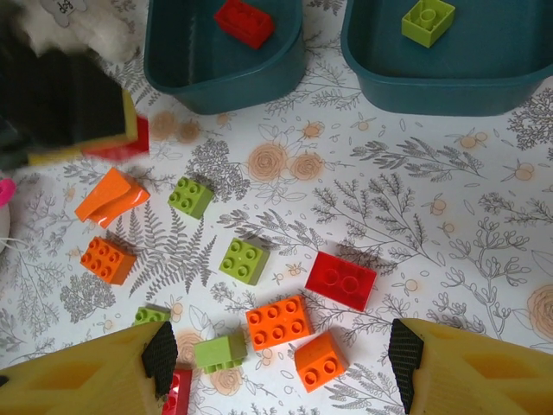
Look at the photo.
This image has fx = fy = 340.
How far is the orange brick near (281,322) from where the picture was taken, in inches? 10.5 in
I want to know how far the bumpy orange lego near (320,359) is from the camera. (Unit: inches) 9.5 in
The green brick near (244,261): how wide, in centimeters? 3.5 cm
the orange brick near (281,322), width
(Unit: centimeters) 3.0 cm
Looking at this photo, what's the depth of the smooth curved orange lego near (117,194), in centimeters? 34.2 cm
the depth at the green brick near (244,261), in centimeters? 29.2 cm
